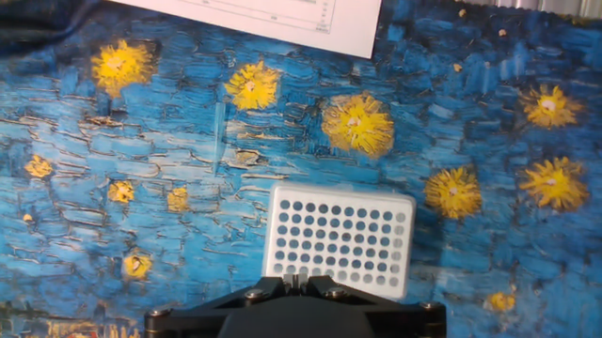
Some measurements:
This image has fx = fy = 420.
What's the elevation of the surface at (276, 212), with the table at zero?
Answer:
54mm
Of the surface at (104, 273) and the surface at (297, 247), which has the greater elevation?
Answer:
The surface at (297, 247)
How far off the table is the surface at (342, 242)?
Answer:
54mm
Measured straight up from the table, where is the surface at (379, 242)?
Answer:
54mm
